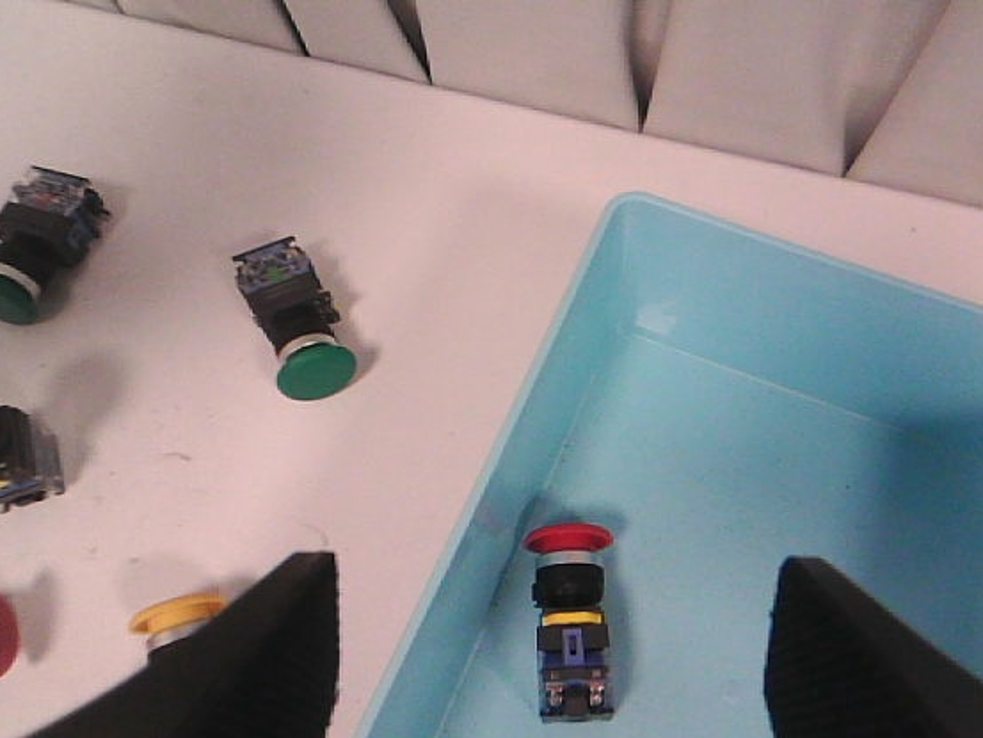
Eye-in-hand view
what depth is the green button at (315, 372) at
Approx. 41.5cm.
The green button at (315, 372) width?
Approx. 3.6cm.
